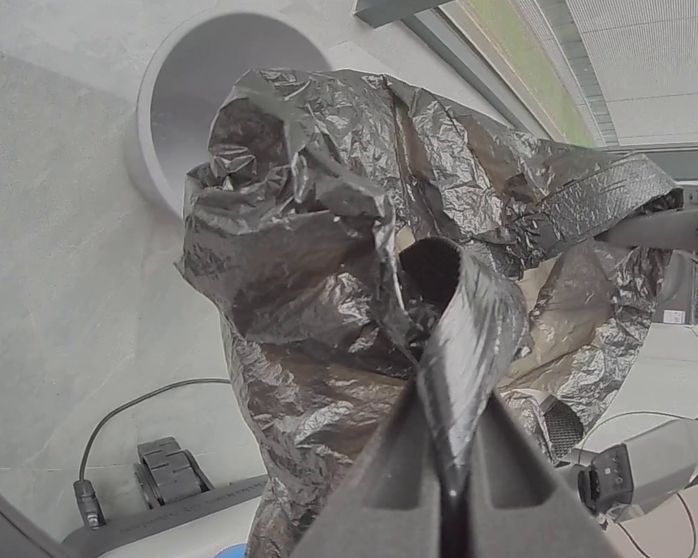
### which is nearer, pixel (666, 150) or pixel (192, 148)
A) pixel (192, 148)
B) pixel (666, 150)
A

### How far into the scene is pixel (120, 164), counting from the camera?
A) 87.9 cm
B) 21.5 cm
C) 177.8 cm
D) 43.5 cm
D

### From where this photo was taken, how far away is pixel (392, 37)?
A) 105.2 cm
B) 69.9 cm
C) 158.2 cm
B

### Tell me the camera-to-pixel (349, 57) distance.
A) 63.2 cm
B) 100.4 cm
A

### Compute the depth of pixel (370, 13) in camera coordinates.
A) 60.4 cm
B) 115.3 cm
A

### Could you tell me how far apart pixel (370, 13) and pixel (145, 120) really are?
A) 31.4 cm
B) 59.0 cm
B

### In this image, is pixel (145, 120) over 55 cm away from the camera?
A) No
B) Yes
A

